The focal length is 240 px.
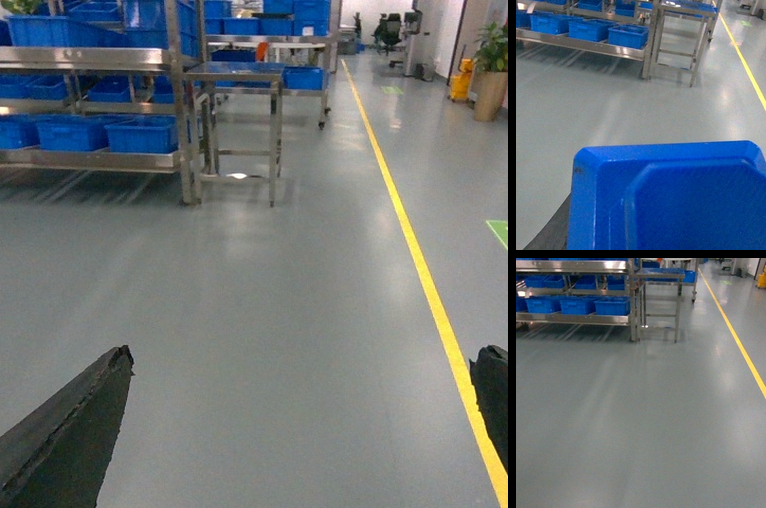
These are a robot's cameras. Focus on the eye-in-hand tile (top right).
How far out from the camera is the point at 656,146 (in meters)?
0.070

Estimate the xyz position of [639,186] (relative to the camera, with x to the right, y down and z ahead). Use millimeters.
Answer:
(0, 15, 57)

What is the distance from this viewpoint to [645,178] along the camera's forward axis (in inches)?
2.28

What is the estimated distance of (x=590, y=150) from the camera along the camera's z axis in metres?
0.074

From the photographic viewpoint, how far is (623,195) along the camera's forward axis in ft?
0.201

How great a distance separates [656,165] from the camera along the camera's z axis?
0.199ft

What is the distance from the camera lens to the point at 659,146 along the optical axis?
0.228 ft

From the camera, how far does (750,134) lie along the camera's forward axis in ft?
6.710

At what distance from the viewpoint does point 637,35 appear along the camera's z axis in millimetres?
2345

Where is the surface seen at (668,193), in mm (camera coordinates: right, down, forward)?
(7, 17, 59)

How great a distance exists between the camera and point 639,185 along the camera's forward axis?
0.057 meters
